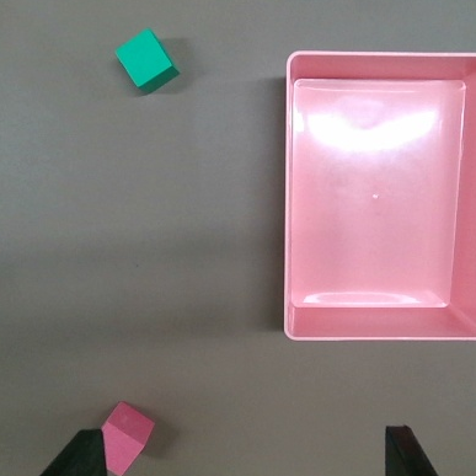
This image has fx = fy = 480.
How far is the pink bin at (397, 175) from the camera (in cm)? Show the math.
Actual size ~ 32.3 cm
Edge pixels: (396, 340), (399, 53)
Size in the image = sqrt((399 - 396)**2 + (340 - 53)**2) = 287 px
Depth = focal length * actual size / size in the image = 480 * 32.3 / 287 = 54.0 cm
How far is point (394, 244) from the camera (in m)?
0.637
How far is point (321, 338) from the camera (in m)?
0.557
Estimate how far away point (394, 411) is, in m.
0.686
